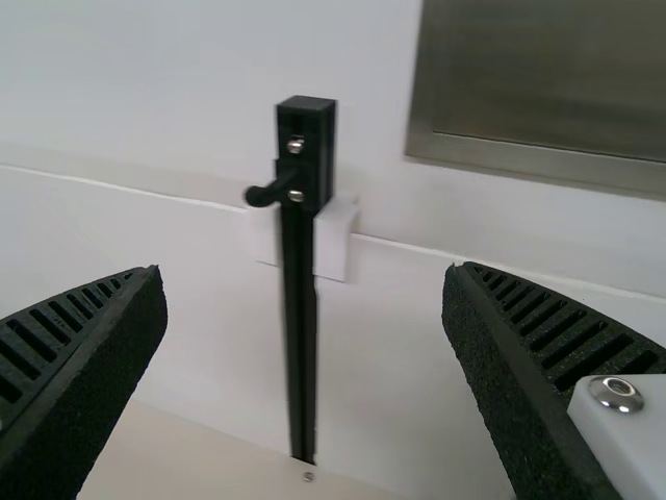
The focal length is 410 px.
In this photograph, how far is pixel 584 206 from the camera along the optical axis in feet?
1.475

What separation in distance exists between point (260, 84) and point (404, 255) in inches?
11.05

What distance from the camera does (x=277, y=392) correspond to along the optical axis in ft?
1.740

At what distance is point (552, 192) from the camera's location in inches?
17.78

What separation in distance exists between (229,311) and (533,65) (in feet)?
1.351

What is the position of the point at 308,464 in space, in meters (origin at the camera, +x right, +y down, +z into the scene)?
(-0.037, 0.313, 0.593)

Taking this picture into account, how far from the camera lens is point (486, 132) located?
0.434 m

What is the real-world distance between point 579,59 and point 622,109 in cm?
6.5

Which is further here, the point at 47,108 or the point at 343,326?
the point at 47,108

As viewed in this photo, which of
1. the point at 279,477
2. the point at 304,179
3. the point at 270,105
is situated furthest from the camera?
the point at 279,477

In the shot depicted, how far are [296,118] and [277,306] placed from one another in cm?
21.2

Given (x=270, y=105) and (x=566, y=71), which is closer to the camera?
(x=566, y=71)

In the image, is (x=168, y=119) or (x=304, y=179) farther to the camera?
(x=168, y=119)

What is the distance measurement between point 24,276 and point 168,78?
363 millimetres

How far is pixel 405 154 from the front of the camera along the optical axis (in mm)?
473

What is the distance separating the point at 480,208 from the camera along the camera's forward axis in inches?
19.12

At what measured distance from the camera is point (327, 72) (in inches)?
17.89

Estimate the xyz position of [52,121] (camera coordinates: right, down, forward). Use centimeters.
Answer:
(-42.4, -19.3, 61.0)

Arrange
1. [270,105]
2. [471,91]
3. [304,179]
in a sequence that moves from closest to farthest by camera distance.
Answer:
1. [304,179]
2. [471,91]
3. [270,105]

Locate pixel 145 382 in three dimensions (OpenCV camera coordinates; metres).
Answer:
(-0.295, 0.209, 0.636)

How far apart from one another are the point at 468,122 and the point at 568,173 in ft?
0.391

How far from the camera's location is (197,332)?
521 mm

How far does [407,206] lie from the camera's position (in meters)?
0.510
